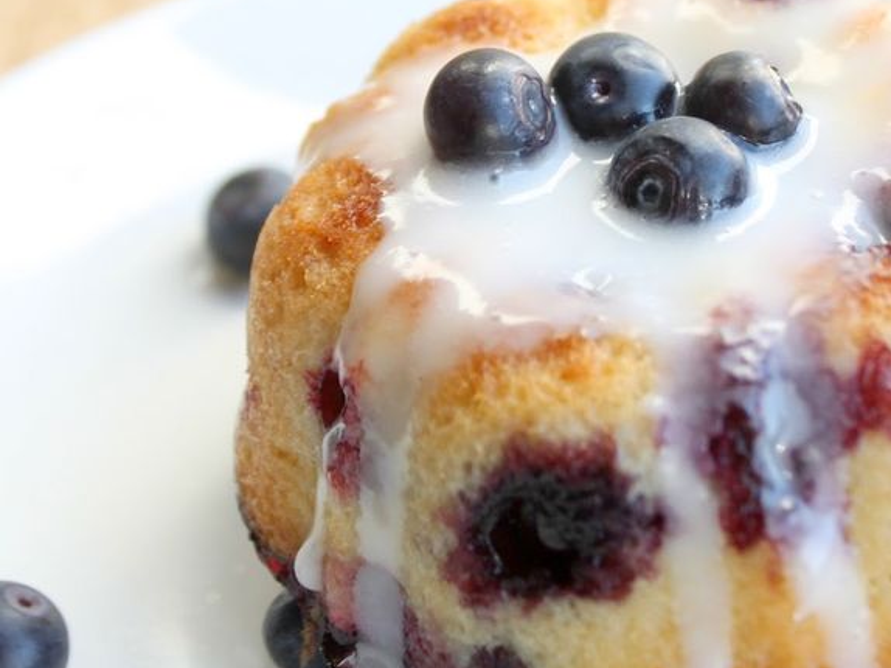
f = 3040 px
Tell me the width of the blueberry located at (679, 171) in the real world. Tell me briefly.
0.013 m
